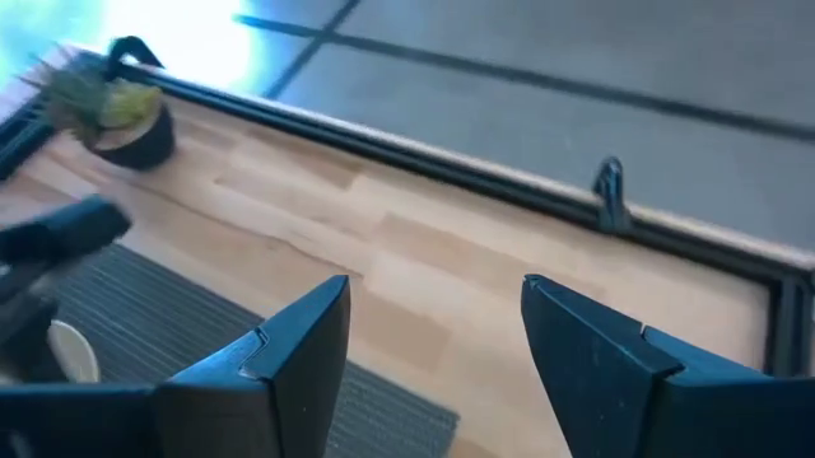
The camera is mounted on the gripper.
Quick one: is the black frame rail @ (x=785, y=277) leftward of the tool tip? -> Nope.
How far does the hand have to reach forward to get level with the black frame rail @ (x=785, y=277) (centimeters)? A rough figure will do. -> 20 centimeters.
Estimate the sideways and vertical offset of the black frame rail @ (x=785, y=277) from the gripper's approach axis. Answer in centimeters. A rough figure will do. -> 30 centimeters to the right; 10 centimeters down.
